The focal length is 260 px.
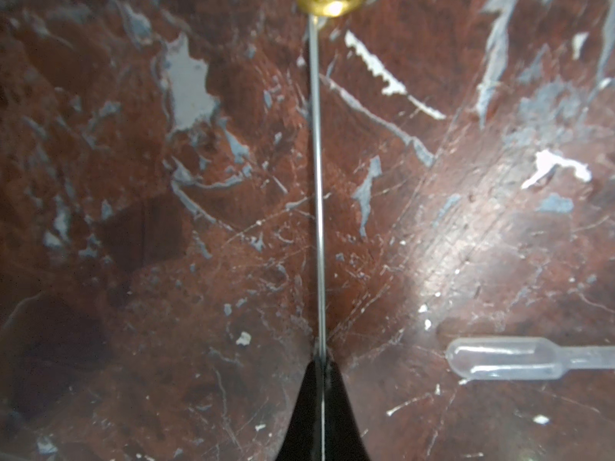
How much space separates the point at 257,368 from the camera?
0.10 m

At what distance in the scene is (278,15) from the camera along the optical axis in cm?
6.5

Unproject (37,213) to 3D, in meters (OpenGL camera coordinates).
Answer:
(-0.090, 0.005, -0.093)

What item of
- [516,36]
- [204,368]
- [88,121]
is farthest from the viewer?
[204,368]

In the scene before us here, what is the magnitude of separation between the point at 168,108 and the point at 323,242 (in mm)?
57

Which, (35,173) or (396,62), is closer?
(396,62)

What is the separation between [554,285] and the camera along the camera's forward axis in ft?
0.25

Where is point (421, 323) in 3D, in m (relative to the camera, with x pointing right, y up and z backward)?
(0.039, -0.029, -0.085)

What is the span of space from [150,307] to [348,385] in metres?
0.08

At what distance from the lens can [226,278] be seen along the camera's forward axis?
0.09m

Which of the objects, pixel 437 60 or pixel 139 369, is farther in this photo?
pixel 139 369

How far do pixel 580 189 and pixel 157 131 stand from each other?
0.12 metres

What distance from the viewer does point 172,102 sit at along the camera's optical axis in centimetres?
7.5

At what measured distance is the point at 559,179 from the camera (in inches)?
2.61

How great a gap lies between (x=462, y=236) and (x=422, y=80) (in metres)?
0.04

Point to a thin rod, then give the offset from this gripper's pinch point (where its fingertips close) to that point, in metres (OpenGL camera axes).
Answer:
[317,160], offset (-0.003, 0.069, 0.020)

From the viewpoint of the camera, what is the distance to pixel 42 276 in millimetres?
101

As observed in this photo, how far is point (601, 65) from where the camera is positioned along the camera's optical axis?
5.8 centimetres
